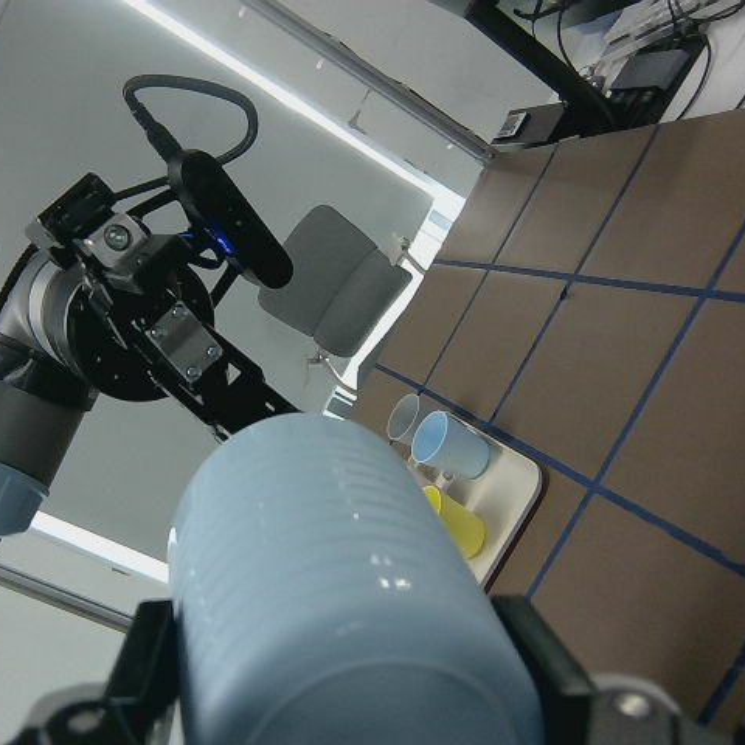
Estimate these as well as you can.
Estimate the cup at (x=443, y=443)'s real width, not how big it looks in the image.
72 millimeters.
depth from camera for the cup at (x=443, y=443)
956 millimeters.
